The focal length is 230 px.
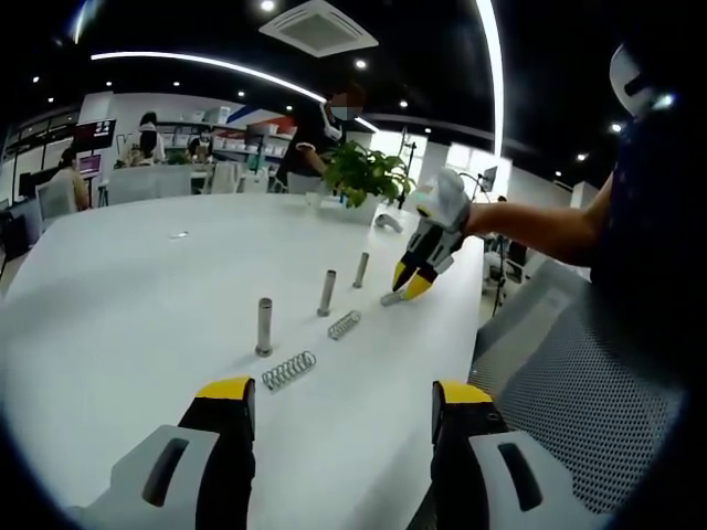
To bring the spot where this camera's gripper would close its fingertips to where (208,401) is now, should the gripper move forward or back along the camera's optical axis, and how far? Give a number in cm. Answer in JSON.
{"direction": "back", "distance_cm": 4.2}

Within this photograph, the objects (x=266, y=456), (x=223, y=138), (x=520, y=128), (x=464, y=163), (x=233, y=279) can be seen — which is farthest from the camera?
(x=464, y=163)

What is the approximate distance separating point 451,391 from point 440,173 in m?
0.271

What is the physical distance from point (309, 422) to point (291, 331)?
0.112 metres

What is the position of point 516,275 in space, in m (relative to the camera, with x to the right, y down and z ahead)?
(2.657, 0.049, 3.052)

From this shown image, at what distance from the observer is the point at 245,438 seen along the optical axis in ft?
0.218

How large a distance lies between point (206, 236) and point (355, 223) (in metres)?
0.577

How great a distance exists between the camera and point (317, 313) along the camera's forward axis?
0.291m

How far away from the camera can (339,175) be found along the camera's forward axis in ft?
2.684

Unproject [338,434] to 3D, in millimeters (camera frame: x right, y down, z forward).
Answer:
(-9, 122, 145)

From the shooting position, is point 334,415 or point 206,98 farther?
point 206,98

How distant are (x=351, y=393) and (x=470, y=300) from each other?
14.06 inches

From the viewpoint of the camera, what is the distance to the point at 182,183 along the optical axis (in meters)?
0.896

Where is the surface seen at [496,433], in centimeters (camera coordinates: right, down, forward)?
(5.2, 5.8, 5.6)

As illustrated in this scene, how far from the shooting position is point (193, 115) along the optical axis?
3.014 metres

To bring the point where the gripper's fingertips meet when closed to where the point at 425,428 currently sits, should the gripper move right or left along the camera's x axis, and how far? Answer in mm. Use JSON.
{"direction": "right", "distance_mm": 62}

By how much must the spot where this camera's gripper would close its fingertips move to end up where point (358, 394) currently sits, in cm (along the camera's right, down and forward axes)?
(0.4, 5.0, 7.1)

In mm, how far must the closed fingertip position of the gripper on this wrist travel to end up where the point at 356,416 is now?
76

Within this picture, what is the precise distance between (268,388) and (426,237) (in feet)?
0.994

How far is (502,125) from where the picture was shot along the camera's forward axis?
9.568 ft

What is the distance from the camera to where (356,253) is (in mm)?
554

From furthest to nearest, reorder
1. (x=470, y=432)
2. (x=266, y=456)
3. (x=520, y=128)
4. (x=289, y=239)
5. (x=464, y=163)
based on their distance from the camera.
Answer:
(x=464, y=163) > (x=520, y=128) > (x=289, y=239) > (x=266, y=456) > (x=470, y=432)

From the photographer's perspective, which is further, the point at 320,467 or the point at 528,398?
the point at 528,398

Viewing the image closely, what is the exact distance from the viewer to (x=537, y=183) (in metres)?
3.644

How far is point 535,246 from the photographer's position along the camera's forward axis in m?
0.303

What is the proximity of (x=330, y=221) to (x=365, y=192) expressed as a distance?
17.0cm

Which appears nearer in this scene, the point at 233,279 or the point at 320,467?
the point at 320,467
